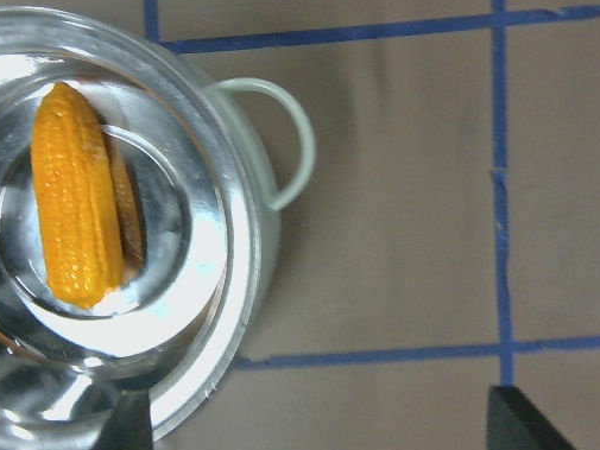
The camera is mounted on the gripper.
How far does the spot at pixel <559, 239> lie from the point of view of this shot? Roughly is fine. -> 401 millimetres.
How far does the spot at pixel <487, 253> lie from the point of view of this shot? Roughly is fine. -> 403 millimetres.
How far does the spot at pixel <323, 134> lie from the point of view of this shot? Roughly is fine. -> 390 millimetres.
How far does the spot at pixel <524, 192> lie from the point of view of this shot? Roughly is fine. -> 396 millimetres.
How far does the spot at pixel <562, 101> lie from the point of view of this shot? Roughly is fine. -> 386 millimetres.
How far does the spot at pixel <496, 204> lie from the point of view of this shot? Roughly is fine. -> 397 millimetres.
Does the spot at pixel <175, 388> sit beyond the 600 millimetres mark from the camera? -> No.
